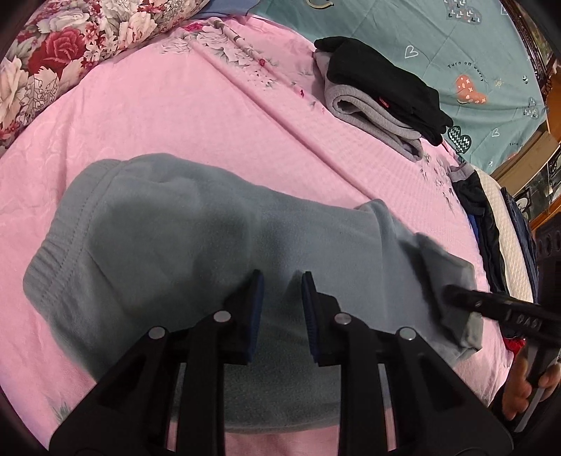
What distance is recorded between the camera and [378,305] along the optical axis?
148 millimetres

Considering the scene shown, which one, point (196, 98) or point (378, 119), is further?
point (378, 119)

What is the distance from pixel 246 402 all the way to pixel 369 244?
14.8 cm

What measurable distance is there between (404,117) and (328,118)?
0.139 metres

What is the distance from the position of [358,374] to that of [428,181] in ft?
1.444

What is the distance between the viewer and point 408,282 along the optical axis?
0.177 metres

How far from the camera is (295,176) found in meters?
0.192

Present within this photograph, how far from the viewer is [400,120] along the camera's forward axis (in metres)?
0.287

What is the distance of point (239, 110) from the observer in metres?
0.206

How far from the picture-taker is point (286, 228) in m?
0.141

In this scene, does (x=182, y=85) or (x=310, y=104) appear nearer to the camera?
(x=182, y=85)

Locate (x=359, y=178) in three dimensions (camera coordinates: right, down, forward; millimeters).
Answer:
(92, -53, 238)

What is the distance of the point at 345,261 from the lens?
153 millimetres

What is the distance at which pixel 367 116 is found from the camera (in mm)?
297

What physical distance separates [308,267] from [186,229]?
7.9 cm

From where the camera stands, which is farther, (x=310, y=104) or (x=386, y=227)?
(x=310, y=104)

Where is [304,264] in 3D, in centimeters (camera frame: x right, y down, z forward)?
(1.5, 2.6, 13.6)

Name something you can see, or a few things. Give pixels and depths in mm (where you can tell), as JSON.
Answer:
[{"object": "floral pillow", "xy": [53, 53]}, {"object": "pink bedspread", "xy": [175, 105], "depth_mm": 173}]
